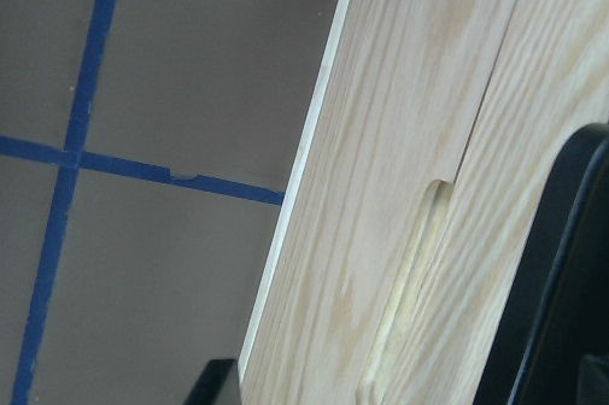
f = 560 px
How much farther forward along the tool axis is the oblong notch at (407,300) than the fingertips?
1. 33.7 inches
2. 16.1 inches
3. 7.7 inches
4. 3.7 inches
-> 4. 3.7 inches
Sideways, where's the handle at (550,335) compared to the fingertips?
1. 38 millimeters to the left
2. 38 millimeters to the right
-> 2. 38 millimeters to the right
